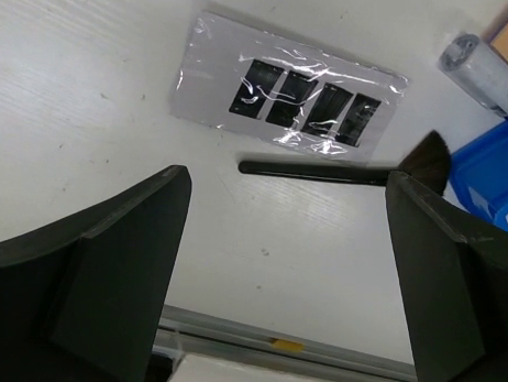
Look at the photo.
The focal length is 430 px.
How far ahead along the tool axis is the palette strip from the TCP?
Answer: 14 cm
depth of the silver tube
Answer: 32 cm
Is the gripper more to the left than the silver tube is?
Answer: yep
